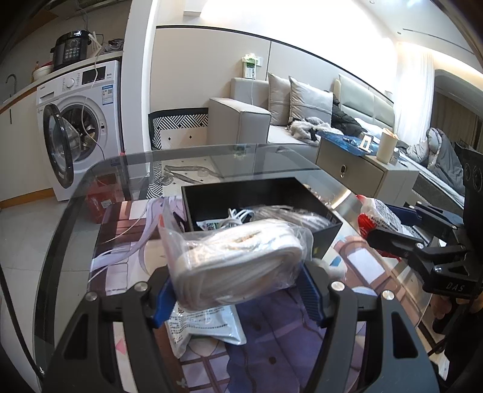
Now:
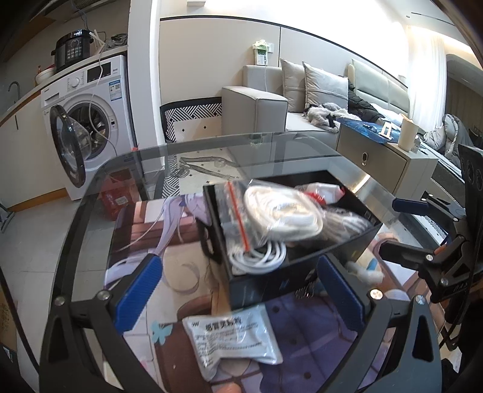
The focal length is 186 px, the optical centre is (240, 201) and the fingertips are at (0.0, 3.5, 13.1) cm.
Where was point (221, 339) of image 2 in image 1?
[191, 320]
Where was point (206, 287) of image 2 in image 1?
[179, 275]
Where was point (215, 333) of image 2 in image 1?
[186, 315]
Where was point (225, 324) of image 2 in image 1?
[195, 307]
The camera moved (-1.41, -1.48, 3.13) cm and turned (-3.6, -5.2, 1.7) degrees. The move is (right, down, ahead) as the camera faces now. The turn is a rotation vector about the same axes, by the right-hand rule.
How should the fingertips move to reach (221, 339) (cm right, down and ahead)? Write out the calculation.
In image 1: (191, 320)
Lens distortion: too large to triangulate
Depth ≈ 13.3 cm
Right of the camera ≈ -1.7 cm
Down from the camera ≈ 12.5 cm
From the fingertips = (right, down, depth) - fingertips = (-1.7, 12.5, 13.3) - (0.0, 3.5, 13.1) = (-1.7, 9.0, 0.2) cm
Is that point where the fingertips would close? no
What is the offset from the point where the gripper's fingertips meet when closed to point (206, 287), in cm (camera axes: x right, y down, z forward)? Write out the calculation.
In image 1: (179, 275)
Lens distortion: small
With the camera's turn undone = (179, 275) rotated by (3.6, 5.2, -1.7) degrees = (200, 262)
Parallax in y = 262 - 287 = -25 px
Pixels from centre = 262 - 201 = 61 px
Depth = (focal length × move down - pixels from centre × move ahead) / parallax = (186 × (-1.48) - 61 × 3.13) / (-25) = (-275.28 - 190.93) / (-25) = -466.21 / (-25) = 18.6 cm
Right of the camera ≈ -3.8 cm
Down from the camera ≈ 9.5 cm
From the fingertips = (right, down, depth) - fingertips = (-3.8, 9.5, 18.6) - (0.0, 3.5, 13.1) = (-3.8, 6.0, 5.5) cm
Is that point where the fingertips would close? no
